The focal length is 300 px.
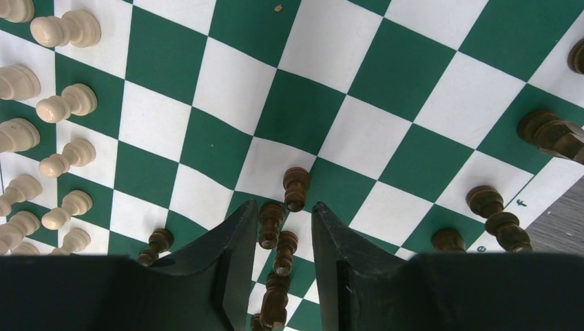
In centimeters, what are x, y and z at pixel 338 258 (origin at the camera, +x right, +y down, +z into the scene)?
(1.3, 2.2, 7.5)

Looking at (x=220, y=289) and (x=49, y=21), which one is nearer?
(x=220, y=289)

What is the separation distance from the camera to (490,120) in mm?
146

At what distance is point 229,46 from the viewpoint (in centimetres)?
14.2

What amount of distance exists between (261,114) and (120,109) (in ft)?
0.260

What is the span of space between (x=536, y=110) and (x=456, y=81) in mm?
42

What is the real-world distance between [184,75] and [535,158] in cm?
18.6

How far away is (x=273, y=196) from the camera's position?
0.180 m

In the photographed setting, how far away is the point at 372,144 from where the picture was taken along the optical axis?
0.520ft

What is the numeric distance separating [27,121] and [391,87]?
203 millimetres

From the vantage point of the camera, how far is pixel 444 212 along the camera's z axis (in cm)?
17.4

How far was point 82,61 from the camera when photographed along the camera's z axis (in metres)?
0.152

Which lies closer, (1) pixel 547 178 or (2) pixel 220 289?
(2) pixel 220 289

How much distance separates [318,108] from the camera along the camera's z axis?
15.2 centimetres

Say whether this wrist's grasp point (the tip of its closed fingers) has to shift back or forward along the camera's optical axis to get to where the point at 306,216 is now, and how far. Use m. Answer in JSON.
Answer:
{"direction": "forward", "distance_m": 0.036}

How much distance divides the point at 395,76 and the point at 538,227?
0.422 feet

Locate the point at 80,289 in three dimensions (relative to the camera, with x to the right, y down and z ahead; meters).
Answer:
(-0.022, 0.013, 0.031)

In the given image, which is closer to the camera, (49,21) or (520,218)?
(49,21)

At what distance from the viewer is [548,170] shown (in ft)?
0.511

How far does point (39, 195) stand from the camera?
0.199 meters

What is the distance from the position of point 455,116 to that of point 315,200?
3.40 inches

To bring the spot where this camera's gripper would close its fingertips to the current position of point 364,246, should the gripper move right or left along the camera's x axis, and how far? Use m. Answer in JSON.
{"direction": "right", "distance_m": 0.025}

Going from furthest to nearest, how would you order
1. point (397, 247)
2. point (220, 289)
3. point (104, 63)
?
point (397, 247)
point (104, 63)
point (220, 289)

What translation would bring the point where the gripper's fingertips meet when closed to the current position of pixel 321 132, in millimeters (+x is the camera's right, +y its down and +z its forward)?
(20, -37, 9)

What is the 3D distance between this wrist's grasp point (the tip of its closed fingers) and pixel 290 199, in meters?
0.005

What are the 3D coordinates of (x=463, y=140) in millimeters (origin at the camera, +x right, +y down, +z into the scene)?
(90, -15, 153)

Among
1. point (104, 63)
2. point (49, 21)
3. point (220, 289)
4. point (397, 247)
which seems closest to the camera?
point (220, 289)
